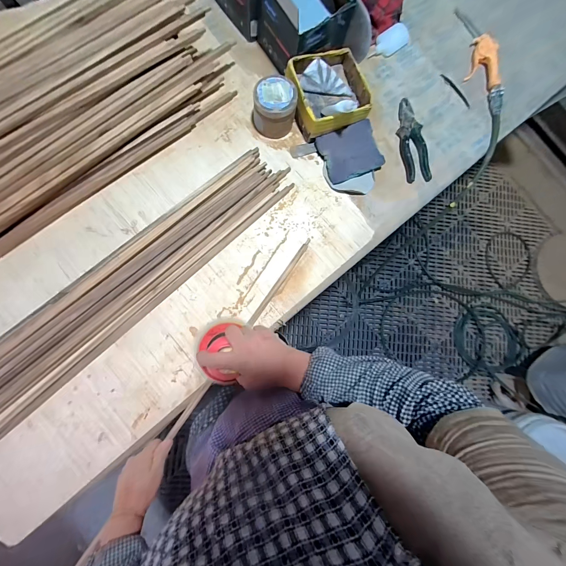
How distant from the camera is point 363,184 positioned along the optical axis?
0.549 m

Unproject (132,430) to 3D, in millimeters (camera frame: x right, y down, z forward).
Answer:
(-260, 255, 449)

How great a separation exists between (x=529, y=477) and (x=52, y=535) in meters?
1.621

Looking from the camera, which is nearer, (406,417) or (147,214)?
(406,417)

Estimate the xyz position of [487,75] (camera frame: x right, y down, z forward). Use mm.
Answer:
(476, -483, 605)

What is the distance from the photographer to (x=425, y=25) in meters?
0.618

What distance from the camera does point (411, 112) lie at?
0.574 meters

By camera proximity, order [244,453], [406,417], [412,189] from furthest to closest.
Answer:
[412,189]
[406,417]
[244,453]

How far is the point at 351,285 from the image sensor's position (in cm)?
125.1

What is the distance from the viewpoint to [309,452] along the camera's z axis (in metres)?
0.206

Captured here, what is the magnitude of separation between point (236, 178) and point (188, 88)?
0.632ft

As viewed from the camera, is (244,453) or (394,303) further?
(394,303)

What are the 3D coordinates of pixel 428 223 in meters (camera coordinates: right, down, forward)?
(0.722, -0.295, 1.291)

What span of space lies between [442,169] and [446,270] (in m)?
0.847

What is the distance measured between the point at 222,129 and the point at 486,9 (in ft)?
2.367

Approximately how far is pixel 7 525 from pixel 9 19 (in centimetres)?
90.8

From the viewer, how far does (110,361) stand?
0.461 meters

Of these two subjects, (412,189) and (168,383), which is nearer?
(168,383)

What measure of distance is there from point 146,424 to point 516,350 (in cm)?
155.6

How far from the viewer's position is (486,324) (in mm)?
1254

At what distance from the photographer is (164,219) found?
19.37 inches

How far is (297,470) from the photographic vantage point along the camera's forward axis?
0.196m

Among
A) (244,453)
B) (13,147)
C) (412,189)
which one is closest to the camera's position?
(244,453)
